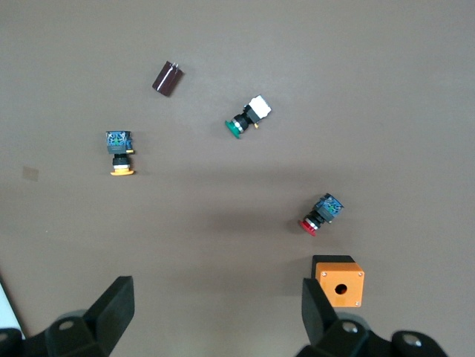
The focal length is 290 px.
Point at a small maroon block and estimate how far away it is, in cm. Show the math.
Location: (171, 74)
Endpoints: (159, 91), (176, 64)
Span in the image = sqrt((176 - 159)^2 + (91 - 64)^2) = 32 px
Actual span ≈ 5.3 cm
Distance = focal length * actual span / span in the image = 290 * 5.3 / 32 = 48.0 cm
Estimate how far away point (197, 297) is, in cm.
58.4
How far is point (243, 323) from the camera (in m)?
0.595
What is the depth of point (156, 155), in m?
0.528
